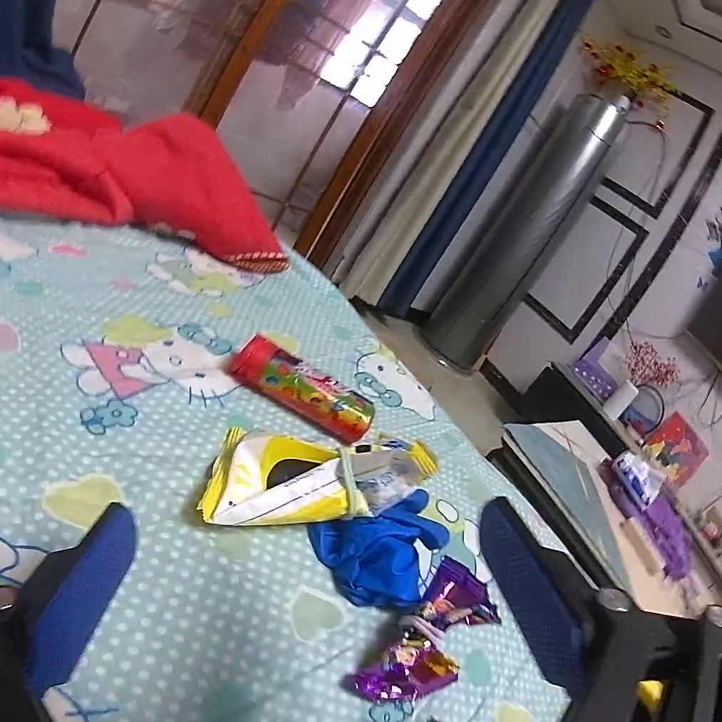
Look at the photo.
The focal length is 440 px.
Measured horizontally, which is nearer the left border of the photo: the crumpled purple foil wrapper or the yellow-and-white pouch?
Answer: the yellow-and-white pouch
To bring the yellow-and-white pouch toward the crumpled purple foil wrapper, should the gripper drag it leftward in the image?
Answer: no
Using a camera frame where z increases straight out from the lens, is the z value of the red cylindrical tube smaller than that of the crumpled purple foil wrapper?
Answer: no
